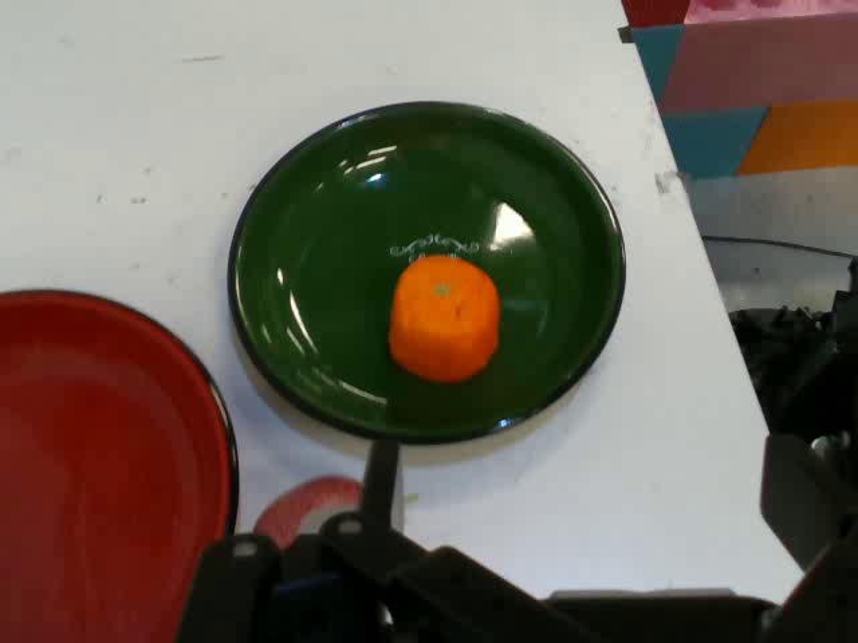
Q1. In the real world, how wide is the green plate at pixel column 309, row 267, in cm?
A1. 21.9 centimetres.

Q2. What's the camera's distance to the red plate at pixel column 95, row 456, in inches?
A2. 17.1 inches.

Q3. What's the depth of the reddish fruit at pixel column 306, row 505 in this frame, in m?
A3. 0.372 metres.

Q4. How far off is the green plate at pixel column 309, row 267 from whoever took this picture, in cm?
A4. 48.8 centimetres.

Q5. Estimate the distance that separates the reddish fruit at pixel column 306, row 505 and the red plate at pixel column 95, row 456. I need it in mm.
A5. 137 millimetres.

